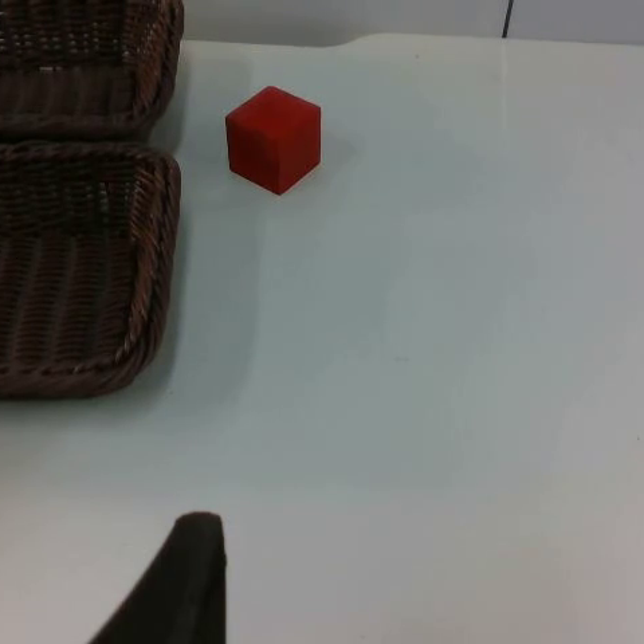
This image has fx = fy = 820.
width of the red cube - 68mm
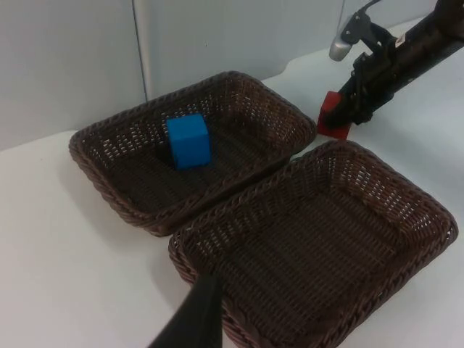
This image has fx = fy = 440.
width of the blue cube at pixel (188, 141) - 51mm
